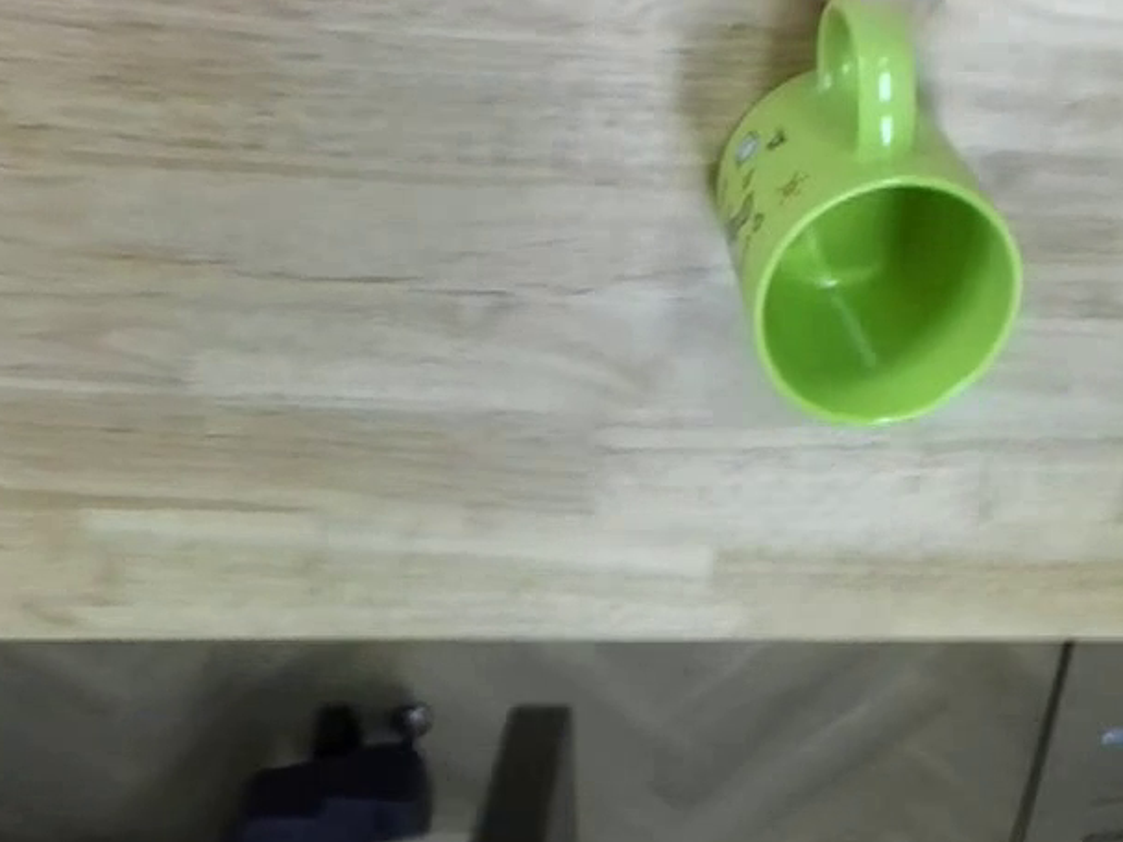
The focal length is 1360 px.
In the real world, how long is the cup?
I make the cup about 0.121 m.

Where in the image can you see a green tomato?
I can't see the green tomato here.

